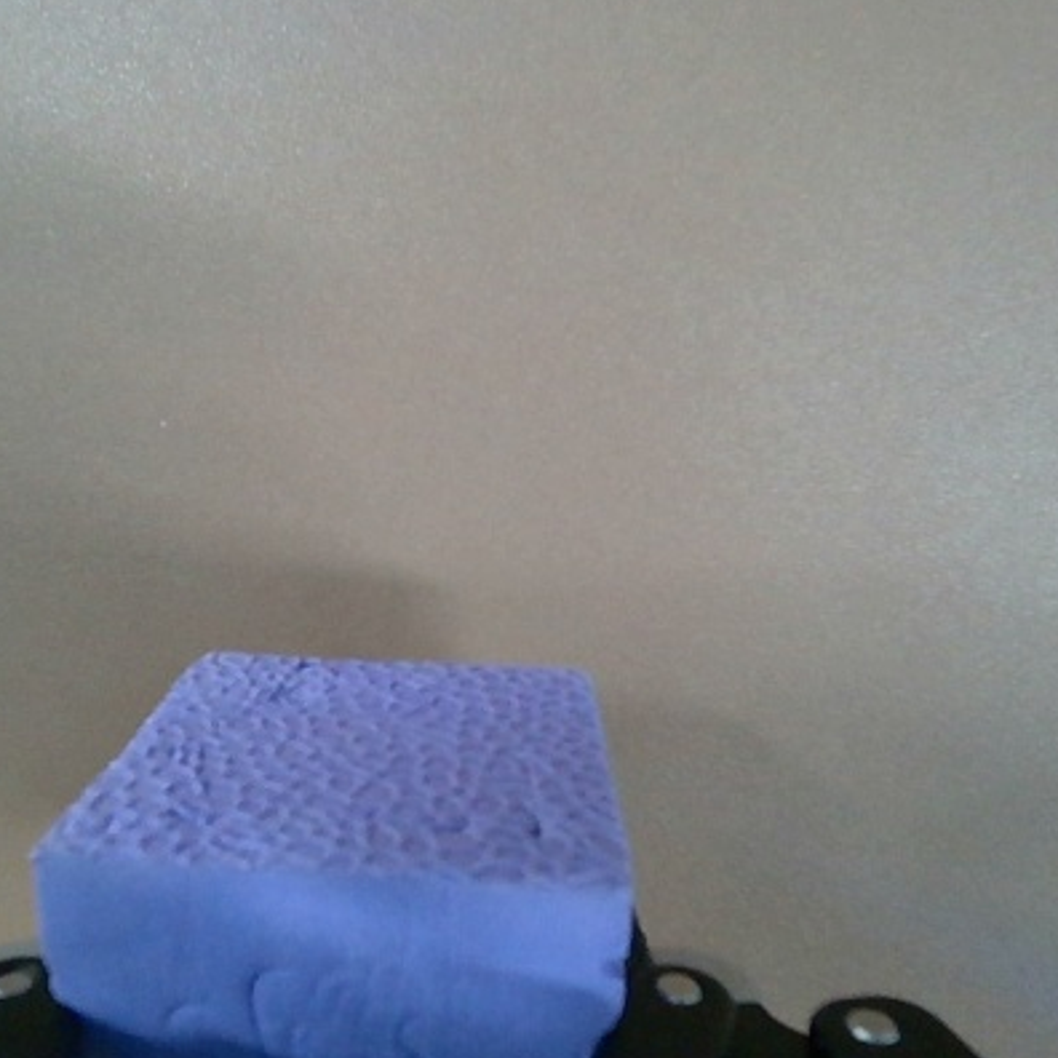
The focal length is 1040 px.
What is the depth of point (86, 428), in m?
0.206
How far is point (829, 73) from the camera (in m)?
0.187
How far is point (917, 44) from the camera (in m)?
0.186
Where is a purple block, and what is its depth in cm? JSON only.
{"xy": [343, 877], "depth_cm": 9.5}
